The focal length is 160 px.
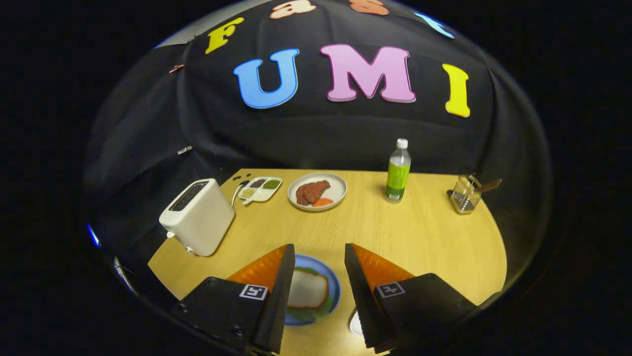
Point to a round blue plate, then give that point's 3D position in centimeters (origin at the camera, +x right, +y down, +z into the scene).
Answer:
[332,277], at (2.3, 20.2, 26.1)

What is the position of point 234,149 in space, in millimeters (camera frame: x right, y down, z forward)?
(-489, -227, 809)

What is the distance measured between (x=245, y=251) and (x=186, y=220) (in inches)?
6.92

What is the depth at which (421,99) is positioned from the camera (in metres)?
0.446

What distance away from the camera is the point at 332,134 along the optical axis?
0.633 meters

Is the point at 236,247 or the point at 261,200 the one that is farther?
the point at 261,200

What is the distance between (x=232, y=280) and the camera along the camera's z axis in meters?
0.075

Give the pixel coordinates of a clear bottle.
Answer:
(398,171)

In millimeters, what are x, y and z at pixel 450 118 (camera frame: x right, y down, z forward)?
(537, -311, 452)

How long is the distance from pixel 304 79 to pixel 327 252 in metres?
0.667

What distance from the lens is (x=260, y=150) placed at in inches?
30.21

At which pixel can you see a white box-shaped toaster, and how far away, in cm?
(197,217), 30.7 cm

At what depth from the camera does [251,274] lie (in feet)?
0.286

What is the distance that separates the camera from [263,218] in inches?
18.36

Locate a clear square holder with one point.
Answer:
(465,193)

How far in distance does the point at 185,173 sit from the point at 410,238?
117.1 centimetres

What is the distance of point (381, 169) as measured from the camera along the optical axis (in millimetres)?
679

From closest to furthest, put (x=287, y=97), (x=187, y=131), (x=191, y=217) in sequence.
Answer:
(x=191, y=217) → (x=287, y=97) → (x=187, y=131)

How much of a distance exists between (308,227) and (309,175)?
0.264m

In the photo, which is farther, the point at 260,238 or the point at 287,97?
the point at 287,97

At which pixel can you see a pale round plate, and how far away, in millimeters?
(337, 191), 545 millimeters

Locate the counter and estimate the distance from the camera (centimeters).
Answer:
(424, 237), 31.8 centimeters

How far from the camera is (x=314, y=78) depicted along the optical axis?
492 mm
